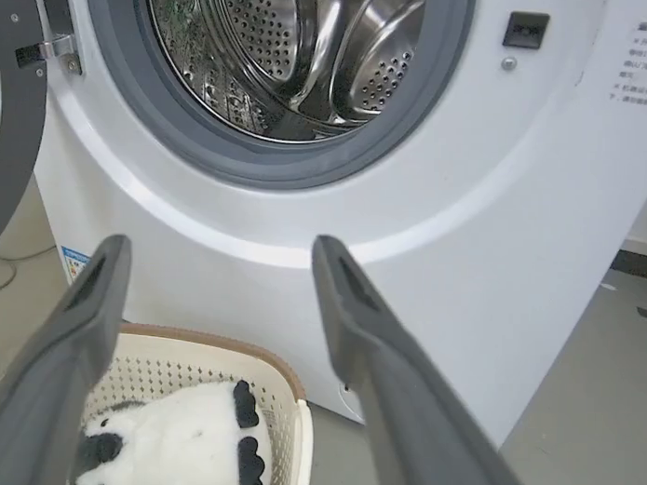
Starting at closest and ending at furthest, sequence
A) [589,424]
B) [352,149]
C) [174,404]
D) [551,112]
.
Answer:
[551,112]
[352,149]
[174,404]
[589,424]

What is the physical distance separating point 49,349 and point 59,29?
18.46 inches

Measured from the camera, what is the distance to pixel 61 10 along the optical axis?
40.1 centimetres

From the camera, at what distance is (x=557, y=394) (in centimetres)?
70.1

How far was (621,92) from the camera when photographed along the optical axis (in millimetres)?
308

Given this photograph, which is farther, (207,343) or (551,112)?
(207,343)

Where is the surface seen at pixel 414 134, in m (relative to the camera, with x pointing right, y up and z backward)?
(0.070, 0.085, -0.382)

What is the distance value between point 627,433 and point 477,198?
0.466 metres

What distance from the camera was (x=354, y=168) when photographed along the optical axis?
41.1 centimetres

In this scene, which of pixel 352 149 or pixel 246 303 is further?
pixel 246 303

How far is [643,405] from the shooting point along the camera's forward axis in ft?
2.301

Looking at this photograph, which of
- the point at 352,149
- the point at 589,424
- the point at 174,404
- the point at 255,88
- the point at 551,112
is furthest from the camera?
the point at 255,88

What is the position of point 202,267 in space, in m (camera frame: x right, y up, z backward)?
(-0.139, -0.030, -0.520)

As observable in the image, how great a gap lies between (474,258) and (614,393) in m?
0.450

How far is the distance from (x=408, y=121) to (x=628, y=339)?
0.618m

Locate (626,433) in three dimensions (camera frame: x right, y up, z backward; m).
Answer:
(0.371, -0.237, -0.664)

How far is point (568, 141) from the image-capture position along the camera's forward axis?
333mm

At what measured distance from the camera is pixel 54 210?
56.3 cm

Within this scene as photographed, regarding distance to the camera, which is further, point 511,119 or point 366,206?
point 366,206

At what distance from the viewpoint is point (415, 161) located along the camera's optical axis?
0.393m

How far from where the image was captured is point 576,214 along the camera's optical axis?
36.0 cm

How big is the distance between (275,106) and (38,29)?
17.52 inches

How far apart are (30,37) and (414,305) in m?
0.448
